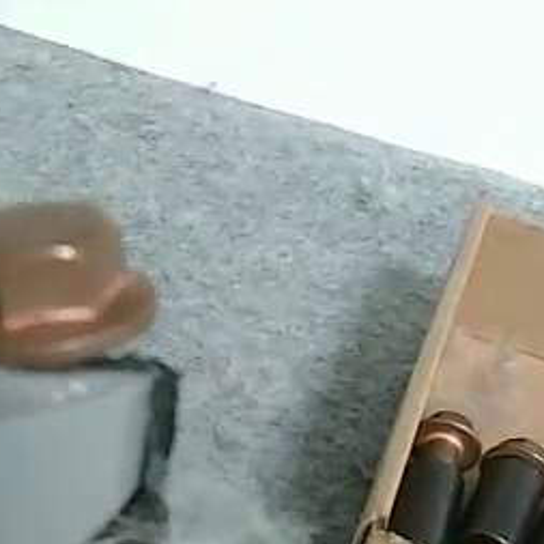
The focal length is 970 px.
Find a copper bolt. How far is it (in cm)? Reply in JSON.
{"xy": [48, 295], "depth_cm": 8.7}
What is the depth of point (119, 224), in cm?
38.5
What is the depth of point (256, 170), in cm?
43.6
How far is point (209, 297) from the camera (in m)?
0.353
